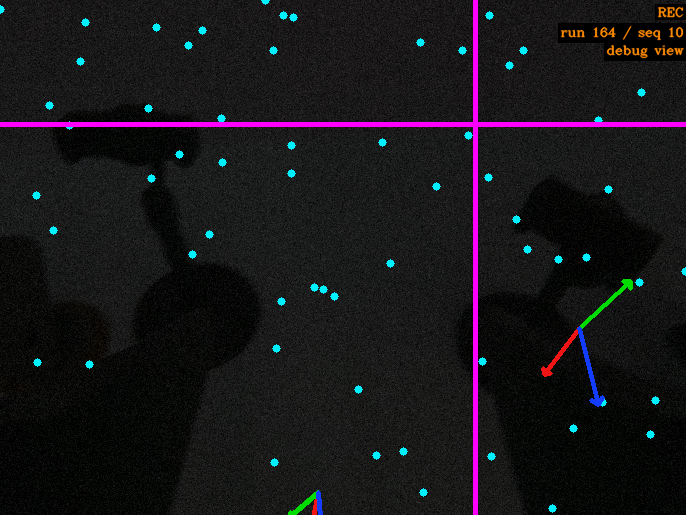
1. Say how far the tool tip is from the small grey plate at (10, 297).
around 0.31 m
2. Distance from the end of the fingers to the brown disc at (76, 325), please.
around 0.36 m
